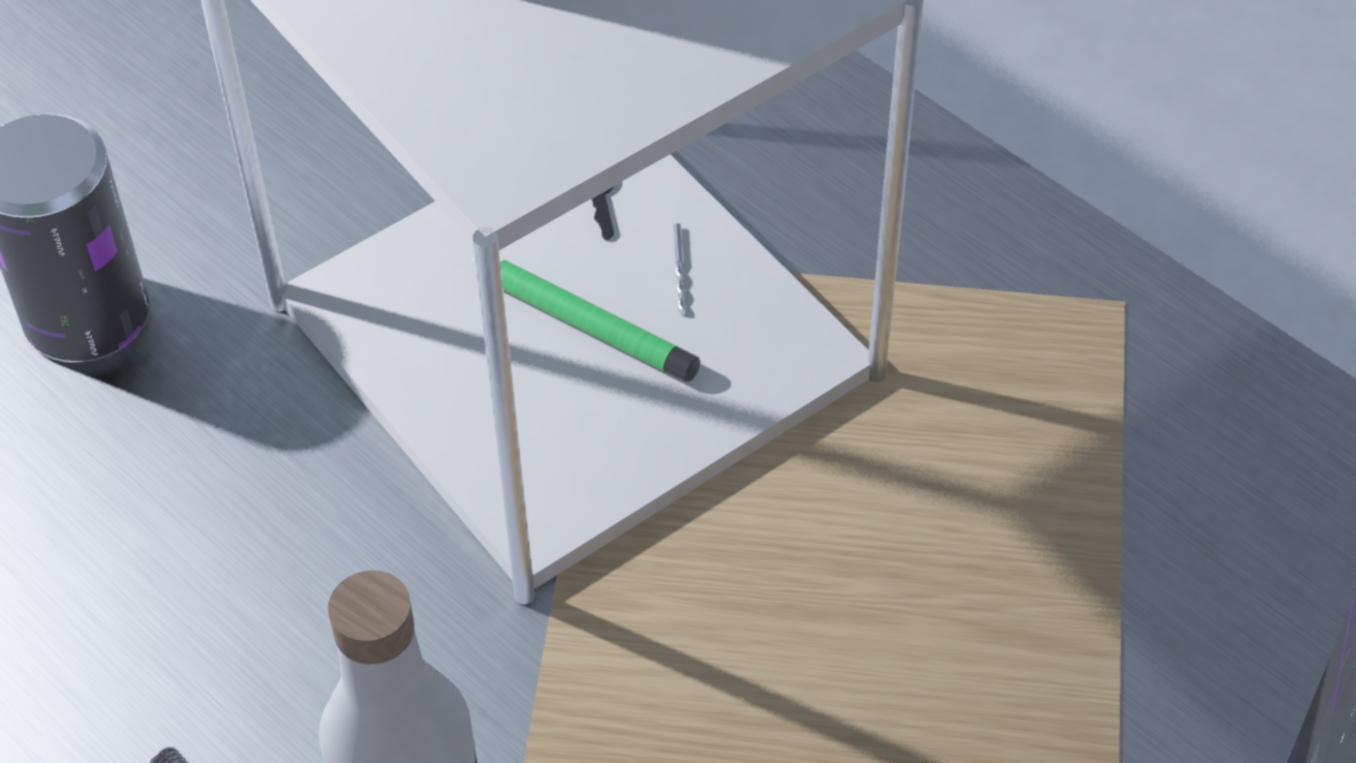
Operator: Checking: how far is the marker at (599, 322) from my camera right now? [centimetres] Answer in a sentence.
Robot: I'd estimate 122.0 cm.
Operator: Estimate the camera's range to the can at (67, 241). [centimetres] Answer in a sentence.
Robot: The camera is 116.6 cm from the can at (67, 241).
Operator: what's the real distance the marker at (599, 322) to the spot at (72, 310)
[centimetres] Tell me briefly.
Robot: Best guess: 26.2 cm.
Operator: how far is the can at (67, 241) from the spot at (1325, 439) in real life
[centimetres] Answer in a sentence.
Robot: That's roughly 62.5 cm.
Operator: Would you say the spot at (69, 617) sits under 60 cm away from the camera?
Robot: no
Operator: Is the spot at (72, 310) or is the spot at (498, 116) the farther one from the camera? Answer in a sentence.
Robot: The spot at (72, 310), it's more distant.
